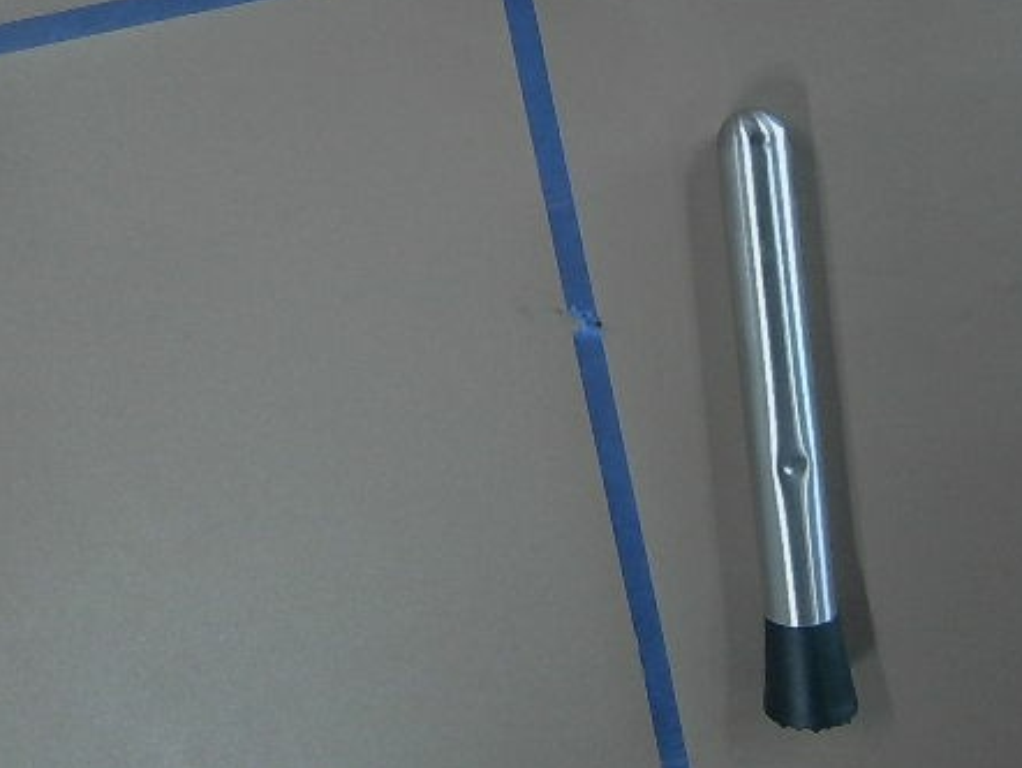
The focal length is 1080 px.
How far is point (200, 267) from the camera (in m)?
0.37
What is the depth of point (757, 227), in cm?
36.2
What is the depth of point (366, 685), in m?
0.39
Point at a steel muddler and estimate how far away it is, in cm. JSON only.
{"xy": [784, 417], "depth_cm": 36.8}
